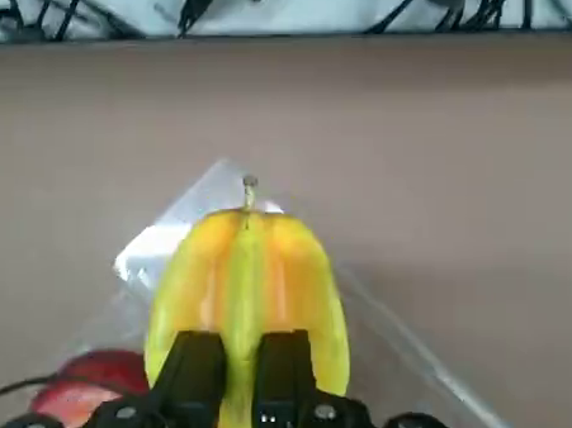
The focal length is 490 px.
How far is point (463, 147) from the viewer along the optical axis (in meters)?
0.378

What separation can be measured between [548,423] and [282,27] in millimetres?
362

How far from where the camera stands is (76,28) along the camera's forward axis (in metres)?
0.395

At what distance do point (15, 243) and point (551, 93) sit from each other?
0.433m

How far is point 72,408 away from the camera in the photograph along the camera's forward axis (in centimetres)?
21.2

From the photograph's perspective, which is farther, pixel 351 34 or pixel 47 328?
pixel 351 34

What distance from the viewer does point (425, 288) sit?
0.370 m

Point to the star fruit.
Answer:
[244, 305]

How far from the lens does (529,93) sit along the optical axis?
382 millimetres

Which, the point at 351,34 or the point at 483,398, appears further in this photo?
the point at 351,34

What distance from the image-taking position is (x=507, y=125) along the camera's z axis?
0.380 m

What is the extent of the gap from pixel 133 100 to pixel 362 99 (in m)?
0.180

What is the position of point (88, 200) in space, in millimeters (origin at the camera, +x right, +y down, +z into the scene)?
(-154, -11, 378)

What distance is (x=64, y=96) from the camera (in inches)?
15.18

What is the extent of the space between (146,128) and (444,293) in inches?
10.28

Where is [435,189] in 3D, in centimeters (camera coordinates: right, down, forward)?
(11.4, -1.9, 37.6)

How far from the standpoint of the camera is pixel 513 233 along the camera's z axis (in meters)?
0.373
